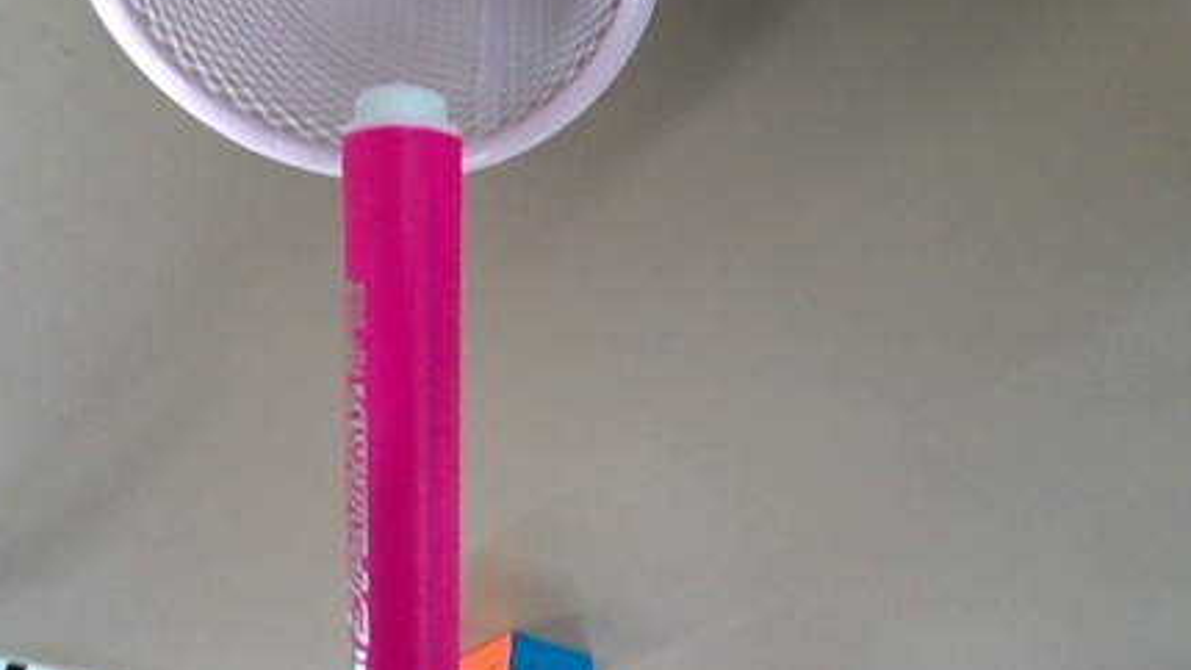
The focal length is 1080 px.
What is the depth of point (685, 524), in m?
0.478
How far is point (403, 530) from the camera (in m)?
0.131
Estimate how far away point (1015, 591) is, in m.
0.527
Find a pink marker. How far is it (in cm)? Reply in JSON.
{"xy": [403, 150], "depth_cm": 12.2}
